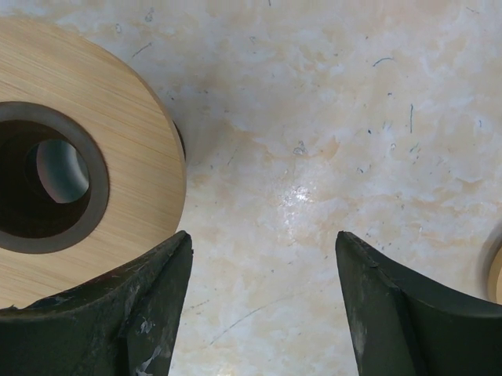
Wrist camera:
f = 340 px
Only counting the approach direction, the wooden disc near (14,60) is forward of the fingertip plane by 0.036 m.
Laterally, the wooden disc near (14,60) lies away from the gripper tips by 0.092 m to the left.
